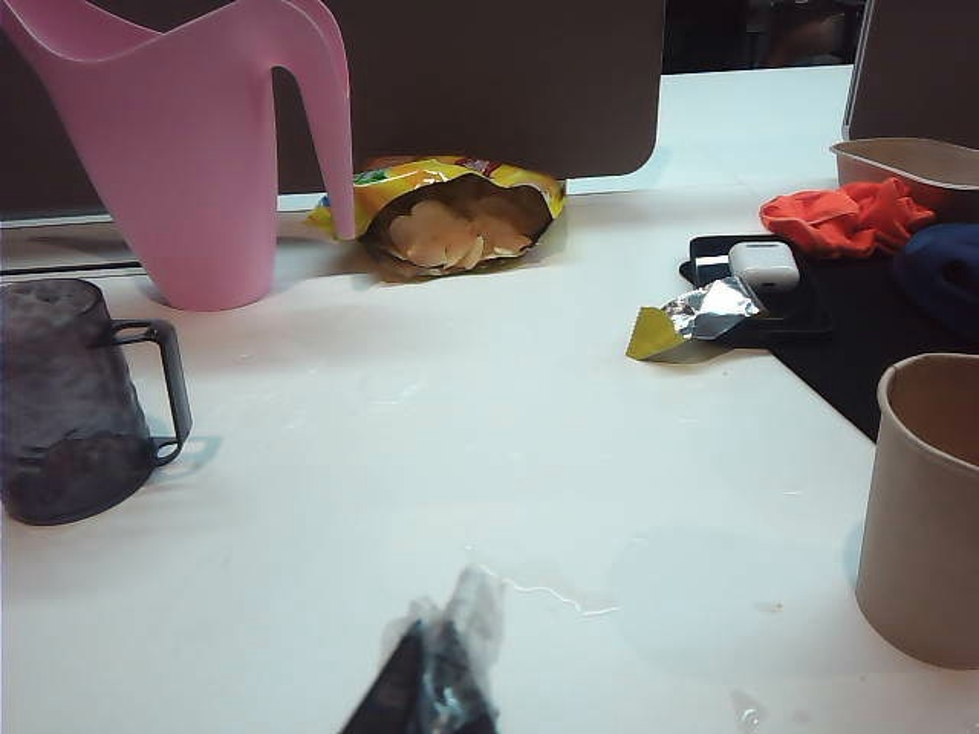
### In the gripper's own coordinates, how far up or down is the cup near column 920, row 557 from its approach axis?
95mm down

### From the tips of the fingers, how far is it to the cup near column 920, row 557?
about 204mm

